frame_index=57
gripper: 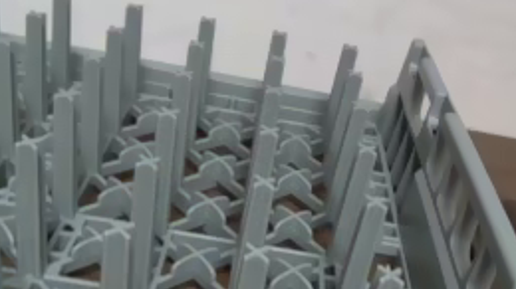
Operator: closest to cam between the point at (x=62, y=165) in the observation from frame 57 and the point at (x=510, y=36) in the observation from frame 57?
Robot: The point at (x=62, y=165) in the observation from frame 57.
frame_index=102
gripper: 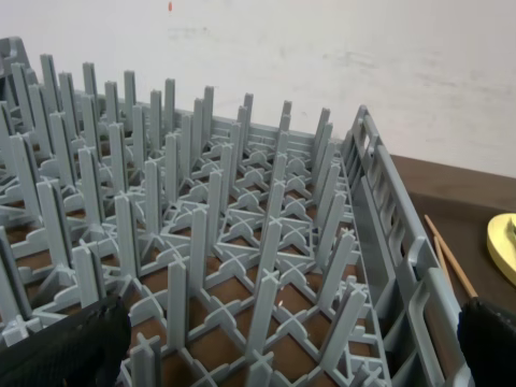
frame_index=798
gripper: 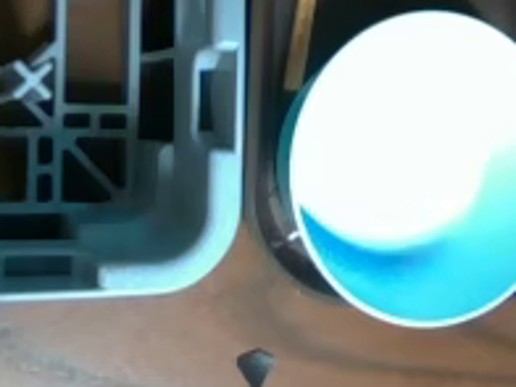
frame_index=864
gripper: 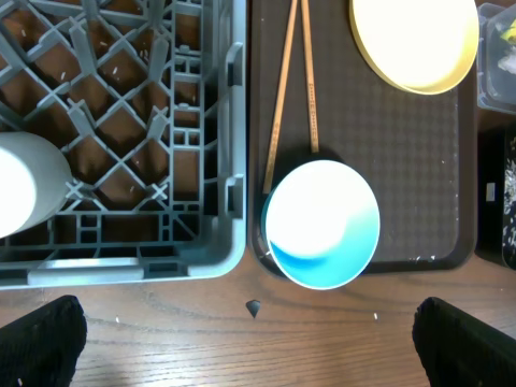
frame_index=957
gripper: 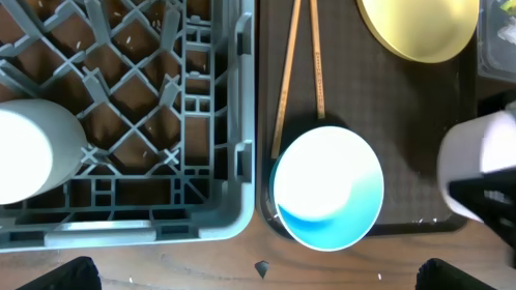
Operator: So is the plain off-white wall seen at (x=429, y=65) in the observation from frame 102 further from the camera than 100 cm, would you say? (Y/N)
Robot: N.
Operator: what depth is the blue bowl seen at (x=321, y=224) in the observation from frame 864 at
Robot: ~36.9 cm.
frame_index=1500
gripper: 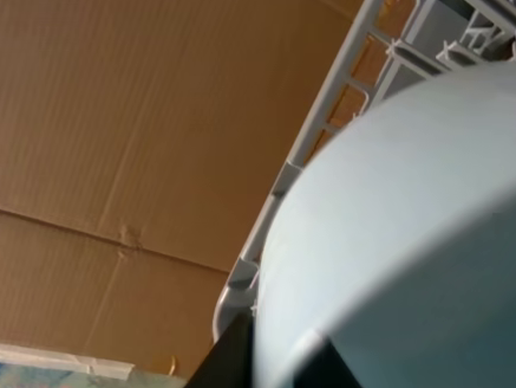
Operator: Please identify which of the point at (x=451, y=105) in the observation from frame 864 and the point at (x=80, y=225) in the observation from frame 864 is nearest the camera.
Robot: The point at (x=80, y=225) in the observation from frame 864.
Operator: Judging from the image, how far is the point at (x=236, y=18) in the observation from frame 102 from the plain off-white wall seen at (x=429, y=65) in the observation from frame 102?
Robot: ~30.4 cm.
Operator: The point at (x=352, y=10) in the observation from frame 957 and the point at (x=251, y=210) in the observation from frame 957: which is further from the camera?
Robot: The point at (x=352, y=10) in the observation from frame 957.
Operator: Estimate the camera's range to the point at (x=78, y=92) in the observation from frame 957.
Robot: ~29.2 cm.
